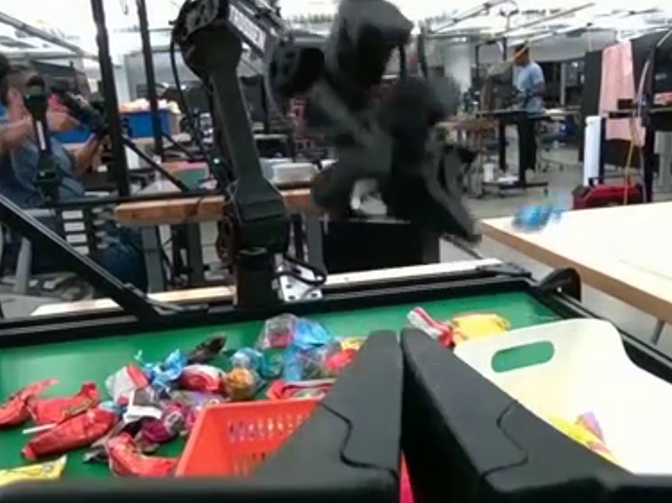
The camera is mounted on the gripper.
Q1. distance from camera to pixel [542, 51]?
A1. ~506cm

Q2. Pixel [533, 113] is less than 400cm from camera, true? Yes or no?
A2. No

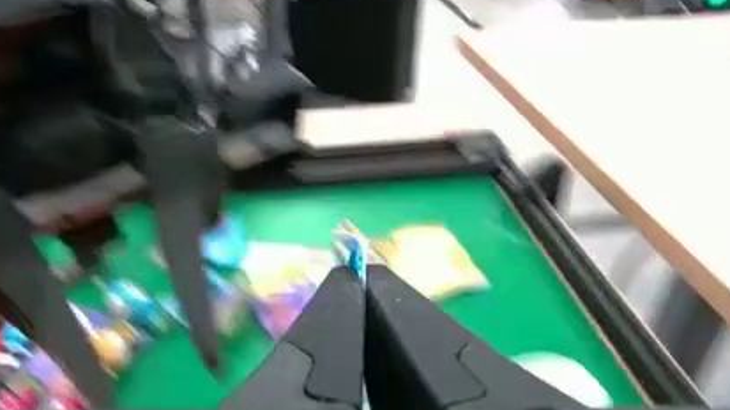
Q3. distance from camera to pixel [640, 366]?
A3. ~43cm

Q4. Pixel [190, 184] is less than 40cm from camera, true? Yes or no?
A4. Yes

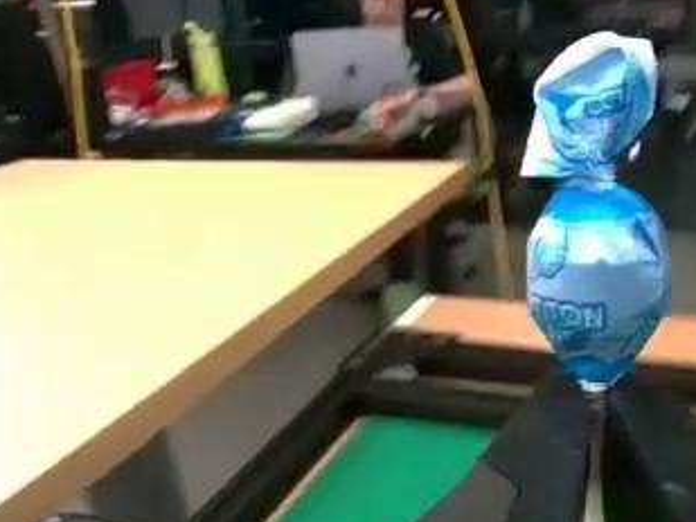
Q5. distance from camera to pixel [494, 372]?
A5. ~44cm

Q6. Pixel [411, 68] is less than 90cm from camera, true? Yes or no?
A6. No

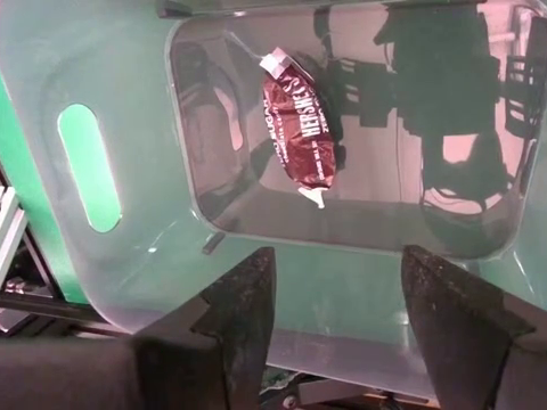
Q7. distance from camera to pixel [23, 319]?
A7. ~32cm

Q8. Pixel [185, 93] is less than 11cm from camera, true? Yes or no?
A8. No

